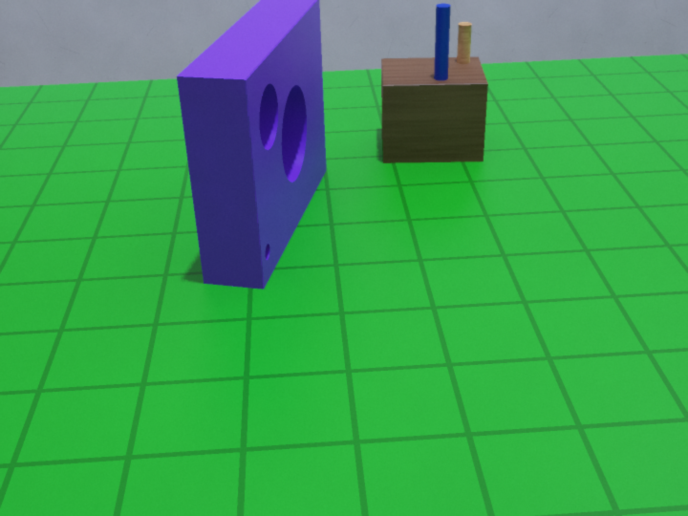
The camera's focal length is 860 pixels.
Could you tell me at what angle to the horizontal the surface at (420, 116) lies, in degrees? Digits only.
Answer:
90
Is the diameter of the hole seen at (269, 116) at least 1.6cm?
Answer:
yes
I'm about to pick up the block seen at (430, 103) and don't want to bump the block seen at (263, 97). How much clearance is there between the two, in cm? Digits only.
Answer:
3.7
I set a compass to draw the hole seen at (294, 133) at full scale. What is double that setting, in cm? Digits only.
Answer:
5.1
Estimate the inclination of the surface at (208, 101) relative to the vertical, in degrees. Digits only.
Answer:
0
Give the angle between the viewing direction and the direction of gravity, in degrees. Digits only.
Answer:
59
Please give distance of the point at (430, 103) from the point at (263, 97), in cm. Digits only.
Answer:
14.2
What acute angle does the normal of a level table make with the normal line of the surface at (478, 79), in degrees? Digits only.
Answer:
2
